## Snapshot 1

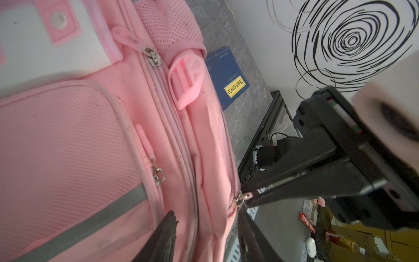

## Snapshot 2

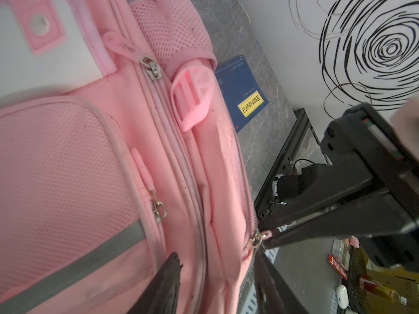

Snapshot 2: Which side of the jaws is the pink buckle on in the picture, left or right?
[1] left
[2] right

1

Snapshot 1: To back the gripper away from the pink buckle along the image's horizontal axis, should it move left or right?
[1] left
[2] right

2

